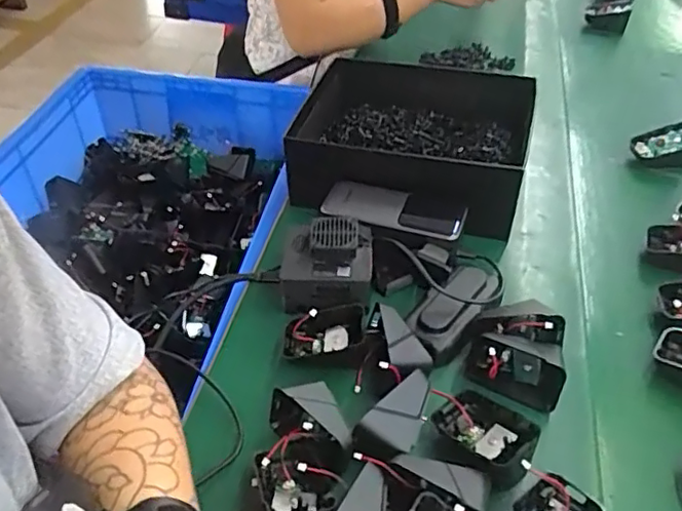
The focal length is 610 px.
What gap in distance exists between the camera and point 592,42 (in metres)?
1.041

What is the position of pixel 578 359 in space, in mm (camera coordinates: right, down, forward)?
(198, 87, 517)

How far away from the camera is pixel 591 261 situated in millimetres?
604

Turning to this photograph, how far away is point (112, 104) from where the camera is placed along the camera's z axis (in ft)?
3.239

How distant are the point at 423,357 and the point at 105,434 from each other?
23.5cm

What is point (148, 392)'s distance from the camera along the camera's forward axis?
0.363m

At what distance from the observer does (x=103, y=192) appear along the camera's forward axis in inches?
33.97

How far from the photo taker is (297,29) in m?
0.862

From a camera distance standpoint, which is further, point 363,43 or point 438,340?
point 363,43

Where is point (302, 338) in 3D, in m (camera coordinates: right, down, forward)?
(-0.032, 0.068, 0.502)

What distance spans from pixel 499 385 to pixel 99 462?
0.986ft

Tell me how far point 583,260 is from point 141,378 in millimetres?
432

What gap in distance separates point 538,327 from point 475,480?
13.5 cm

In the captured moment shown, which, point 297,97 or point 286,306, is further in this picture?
point 297,97

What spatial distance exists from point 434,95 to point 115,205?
1.523 ft

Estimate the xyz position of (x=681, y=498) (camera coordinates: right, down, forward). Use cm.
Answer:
(23.9, 17.1, 44.0)

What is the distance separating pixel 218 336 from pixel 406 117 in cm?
33.8

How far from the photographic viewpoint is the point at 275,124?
3.053 ft

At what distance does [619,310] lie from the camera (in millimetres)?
557

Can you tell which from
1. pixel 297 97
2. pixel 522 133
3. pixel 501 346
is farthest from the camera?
pixel 297 97

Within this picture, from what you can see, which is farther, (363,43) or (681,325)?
(363,43)

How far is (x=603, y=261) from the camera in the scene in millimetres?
615

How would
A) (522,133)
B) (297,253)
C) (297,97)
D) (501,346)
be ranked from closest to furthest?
(501,346)
(297,253)
(522,133)
(297,97)
